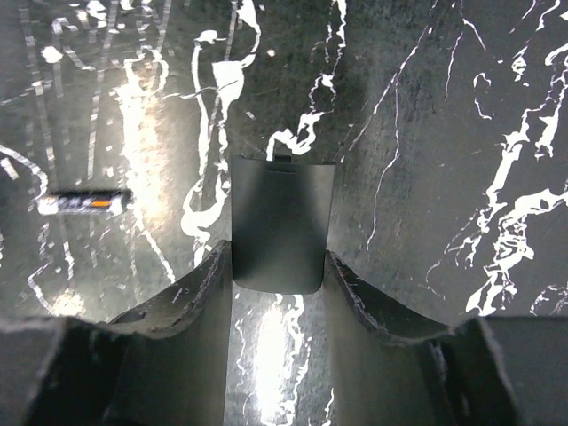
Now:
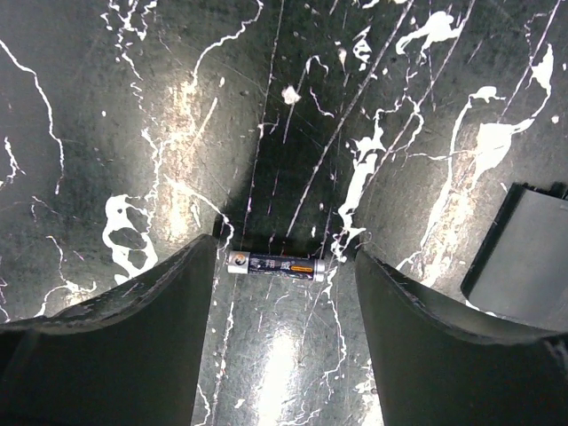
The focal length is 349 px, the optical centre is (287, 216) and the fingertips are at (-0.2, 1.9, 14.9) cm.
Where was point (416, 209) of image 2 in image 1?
[185, 141]
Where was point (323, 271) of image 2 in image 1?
[120, 203]
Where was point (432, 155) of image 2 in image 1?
[183, 94]
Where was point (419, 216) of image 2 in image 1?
[189, 147]
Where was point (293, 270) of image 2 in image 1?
[93, 205]
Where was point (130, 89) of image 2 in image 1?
out of view
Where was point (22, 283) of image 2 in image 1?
out of view
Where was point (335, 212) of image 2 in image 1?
[120, 153]
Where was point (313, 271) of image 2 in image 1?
[111, 204]
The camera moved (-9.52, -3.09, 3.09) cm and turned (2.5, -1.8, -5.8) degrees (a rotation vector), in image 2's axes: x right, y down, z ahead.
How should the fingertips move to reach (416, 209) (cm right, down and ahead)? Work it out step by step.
In image 1: (185, 141)
Lens distortion: small
Without the rotation = (185, 141) rotated by (-2.5, 1.8, 5.8) degrees = (205, 148)
Disparity in x = 205 - 416 = -211 px
Pixels from centre = 205 - 287 = -82 px
Depth = (focal length * move right - pixels from centre * move ahead) / disparity = (349 * (-9.52) - (-82) * 3.09) / (-211) = (-3322.48 - (-253.38)) / (-211) = -3069.1 / (-211) = 14.5 cm
Right of the camera = (x - centre x) * depth / focal length = (416 - 287) * 14.5 / 349 = 5.4 cm
Down from the camera = (y - centre y) * depth / focal length = (209 - 216) * 14.5 / 349 = -0.3 cm
From the fingertips = (right, down, depth) - fingertips = (5.4, -0.3, 14.5) - (-0.2, 1.9, 14.9) = (5.6, -2.2, -0.4) cm
Between the fingers? no
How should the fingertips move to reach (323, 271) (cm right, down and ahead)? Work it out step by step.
In image 1: (120, 203)
Lens distortion: small
Without the rotation = (120, 203) rotated by (-2.5, 1.8, 5.8) degrees = (135, 202)
Disparity in x = 135 - 323 = -188 px
Pixels from centre = 135 - 287 = -152 px
Depth = (focal length * move right - pixels from centre * move ahead) / disparity = (349 * (-9.52) - (-152) * 3.09) / (-188) = (-3322.48 - (-469.68)) / (-188) = -2852.8 / (-188) = 15.2 cm
Right of the camera = (x - centre x) * depth / focal length = (323 - 287) * 15.2 / 349 = 1.6 cm
Down from the camera = (y - centre y) * depth / focal length = (271 - 216) * 15.2 / 349 = 2.4 cm
From the fingertips = (right, down, depth) - fingertips = (1.6, 2.4, 15.2) - (-0.2, 1.9, 14.9) = (1.8, 0.5, 0.3) cm
Between the fingers? yes
